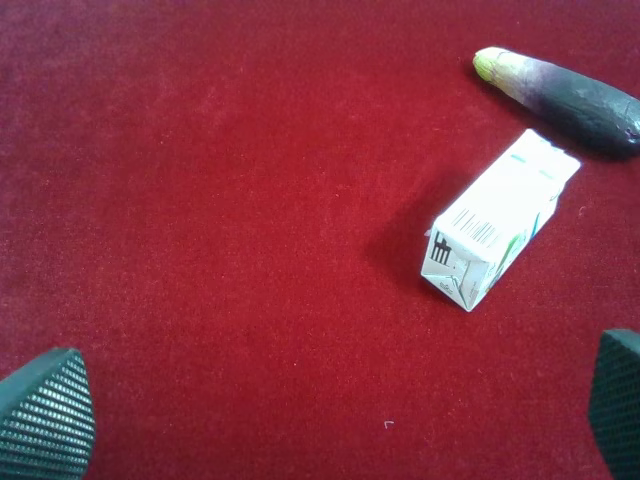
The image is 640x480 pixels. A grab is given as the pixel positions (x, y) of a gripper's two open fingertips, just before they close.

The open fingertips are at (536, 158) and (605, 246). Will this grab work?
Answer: No

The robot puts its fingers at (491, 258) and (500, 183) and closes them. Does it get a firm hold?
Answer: No

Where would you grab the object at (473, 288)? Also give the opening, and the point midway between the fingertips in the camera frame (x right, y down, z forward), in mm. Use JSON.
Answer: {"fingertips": [[457, 193], [537, 247]], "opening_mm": 62, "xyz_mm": [113, -14, 400]}

